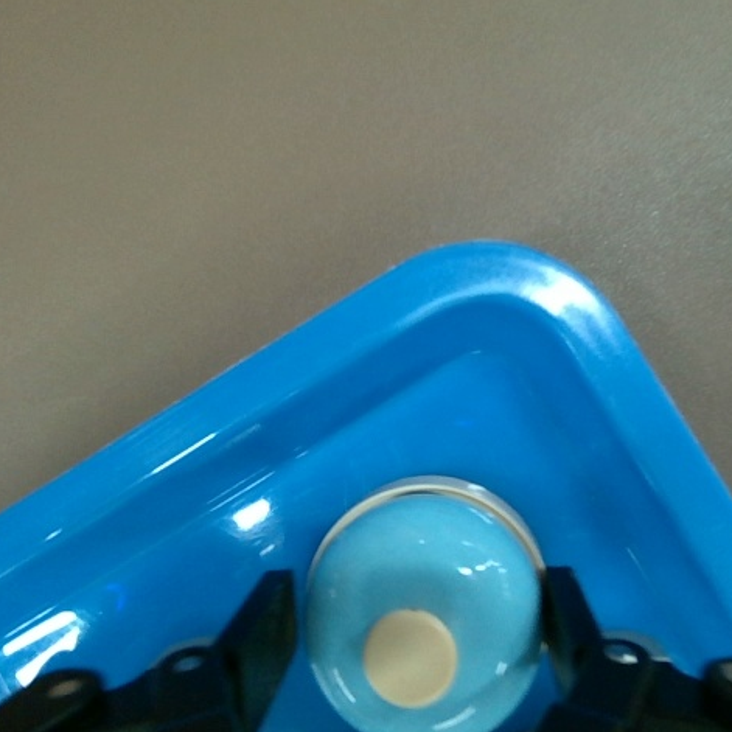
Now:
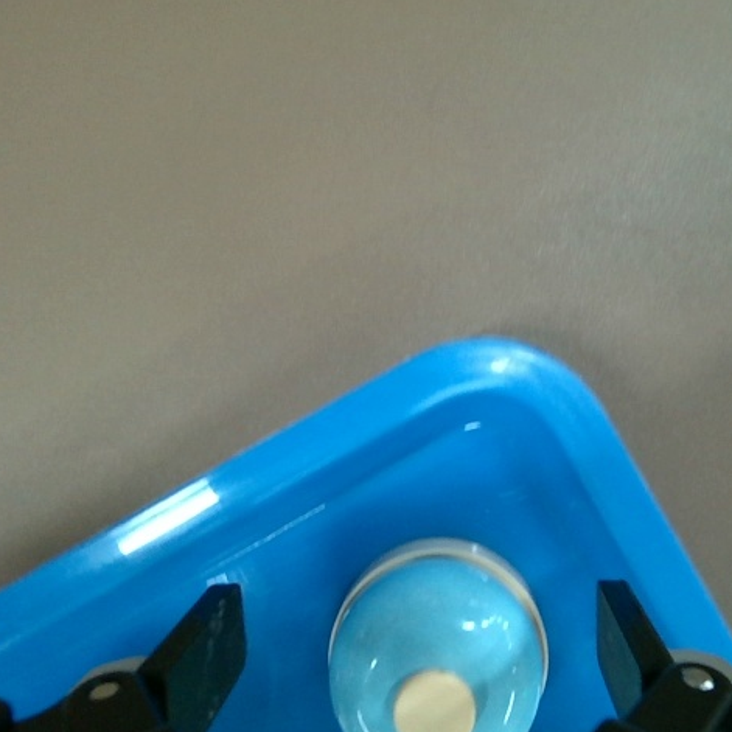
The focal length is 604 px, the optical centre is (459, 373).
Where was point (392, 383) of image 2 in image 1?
[380, 292]
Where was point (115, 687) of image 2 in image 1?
on the gripper
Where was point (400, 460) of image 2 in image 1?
[396, 392]
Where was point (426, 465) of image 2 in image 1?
[425, 399]
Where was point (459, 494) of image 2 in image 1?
[461, 433]
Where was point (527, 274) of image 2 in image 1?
[545, 190]
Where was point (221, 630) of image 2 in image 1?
on the gripper
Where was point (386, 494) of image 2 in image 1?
[380, 430]
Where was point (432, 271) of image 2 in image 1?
[439, 186]
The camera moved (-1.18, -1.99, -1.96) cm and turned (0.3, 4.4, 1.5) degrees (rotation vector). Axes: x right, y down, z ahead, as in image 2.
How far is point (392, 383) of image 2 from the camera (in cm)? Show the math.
Match in image 1: (380, 292)
Lens distortion: small
Corrected for the turn = (380, 292) rotated by (-0.3, -4.4, -1.5) degrees = (330, 297)
Parallax in y = 297 - 383 = -86 px
Pixels from centre = 297 - 373 = -76 px
Depth = (focal length * move down - pixels from centre * move ahead) / parallax = (604 * (-1.99) - (-76) * (-1.96)) / (-86) = (-1201.96 - 148.96) / (-86) = -1350.92 / (-86) = 15.7 cm
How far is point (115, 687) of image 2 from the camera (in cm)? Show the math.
Match in image 1: it moves with the camera, so can't triangulate
Estimated depth ~ 10.4 cm
